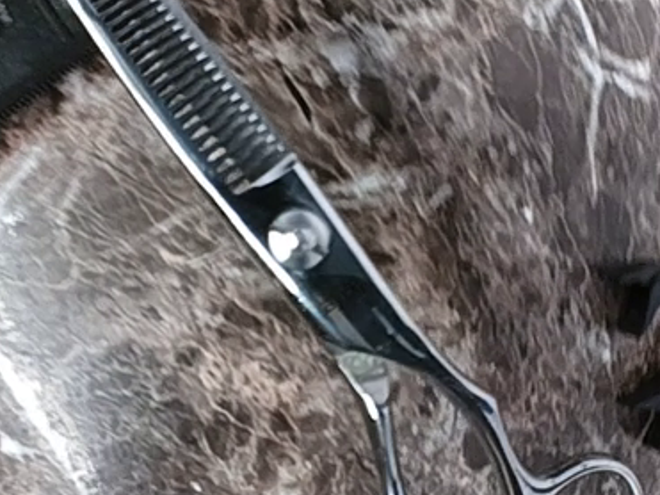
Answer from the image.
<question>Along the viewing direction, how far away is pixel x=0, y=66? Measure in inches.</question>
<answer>about 6.0 inches</answer>
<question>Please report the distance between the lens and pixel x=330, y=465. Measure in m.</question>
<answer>about 0.183 metres</answer>
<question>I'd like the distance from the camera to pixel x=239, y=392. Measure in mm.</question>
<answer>about 177 millimetres</answer>
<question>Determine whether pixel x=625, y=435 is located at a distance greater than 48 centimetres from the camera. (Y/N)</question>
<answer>N</answer>
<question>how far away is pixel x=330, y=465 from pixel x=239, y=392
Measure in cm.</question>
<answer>about 3.8 centimetres</answer>
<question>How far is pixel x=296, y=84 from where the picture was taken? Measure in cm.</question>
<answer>about 17.5 centimetres</answer>
